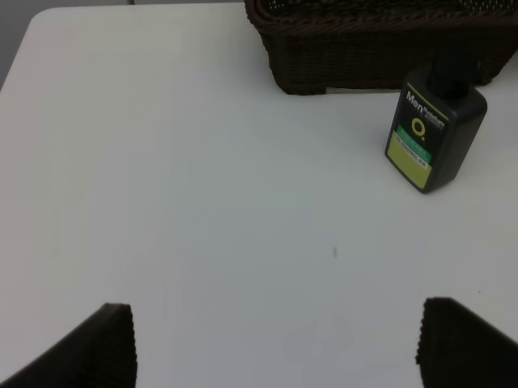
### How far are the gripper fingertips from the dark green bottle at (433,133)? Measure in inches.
11.8 in.

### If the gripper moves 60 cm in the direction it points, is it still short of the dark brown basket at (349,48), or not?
No.

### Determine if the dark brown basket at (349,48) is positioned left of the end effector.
No.

